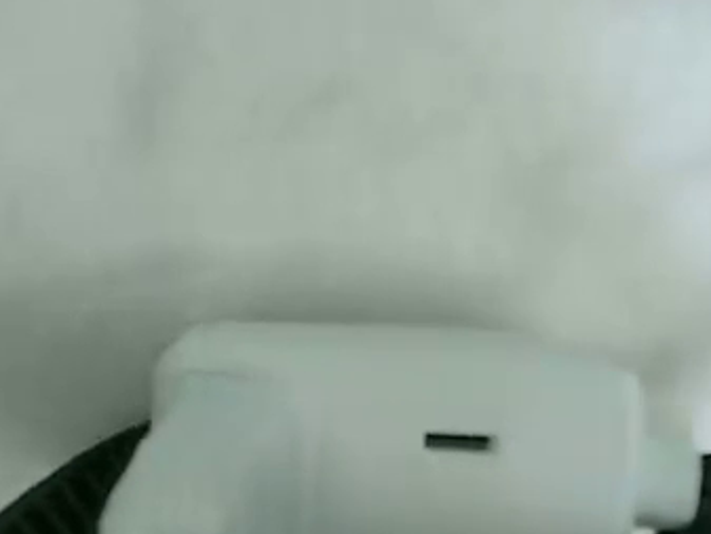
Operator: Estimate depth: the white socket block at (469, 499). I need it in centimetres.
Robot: Somewhere near 12 centimetres.
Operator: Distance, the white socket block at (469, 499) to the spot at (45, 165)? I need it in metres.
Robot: Estimated: 0.06 metres.
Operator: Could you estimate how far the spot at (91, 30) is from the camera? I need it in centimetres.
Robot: Roughly 10 centimetres from the viewpoint.
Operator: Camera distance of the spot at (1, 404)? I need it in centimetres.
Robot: It's about 11 centimetres away.
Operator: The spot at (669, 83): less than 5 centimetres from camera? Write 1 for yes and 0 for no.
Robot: 0
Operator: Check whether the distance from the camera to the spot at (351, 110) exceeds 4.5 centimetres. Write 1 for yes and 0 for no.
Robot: 1
